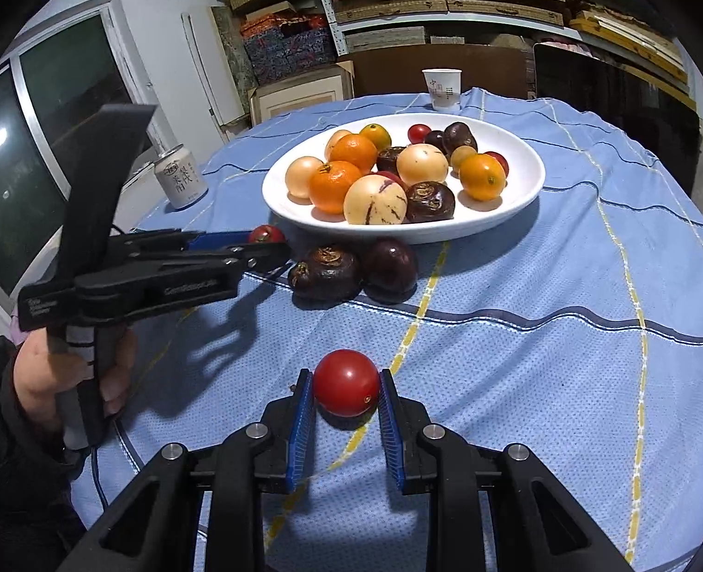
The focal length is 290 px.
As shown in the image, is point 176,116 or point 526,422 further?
point 176,116

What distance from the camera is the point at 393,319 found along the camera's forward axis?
0.16 m

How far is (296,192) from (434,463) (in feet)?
0.75

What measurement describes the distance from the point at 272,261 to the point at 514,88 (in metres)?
1.37

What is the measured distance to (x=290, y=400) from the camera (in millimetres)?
95

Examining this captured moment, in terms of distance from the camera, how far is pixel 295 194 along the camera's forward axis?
9.54 inches

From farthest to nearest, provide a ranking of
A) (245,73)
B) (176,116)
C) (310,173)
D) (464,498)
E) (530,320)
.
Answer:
(245,73) → (176,116) → (310,173) → (530,320) → (464,498)

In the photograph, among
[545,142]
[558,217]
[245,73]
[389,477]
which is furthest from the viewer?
[245,73]

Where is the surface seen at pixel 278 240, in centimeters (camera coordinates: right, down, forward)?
(-5.2, -3.3, 19.8)

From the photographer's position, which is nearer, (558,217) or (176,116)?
(558,217)

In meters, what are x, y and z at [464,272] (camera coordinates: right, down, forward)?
(0.072, -0.009, 0.170)

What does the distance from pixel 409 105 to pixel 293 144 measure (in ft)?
0.88

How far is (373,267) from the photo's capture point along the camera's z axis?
0.16 meters

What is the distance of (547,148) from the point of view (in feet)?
0.93

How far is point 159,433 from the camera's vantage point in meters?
0.13

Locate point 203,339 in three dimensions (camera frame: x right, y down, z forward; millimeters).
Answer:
(-103, 36, 175)

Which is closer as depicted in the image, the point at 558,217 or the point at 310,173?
the point at 558,217

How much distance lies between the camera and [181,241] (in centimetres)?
17.9

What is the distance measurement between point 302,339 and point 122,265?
0.10 metres

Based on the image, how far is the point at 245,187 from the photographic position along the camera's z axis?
33.7 centimetres

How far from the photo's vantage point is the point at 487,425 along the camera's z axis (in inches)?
4.12

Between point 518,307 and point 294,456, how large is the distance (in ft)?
0.45

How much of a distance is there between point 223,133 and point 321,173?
61.46 inches
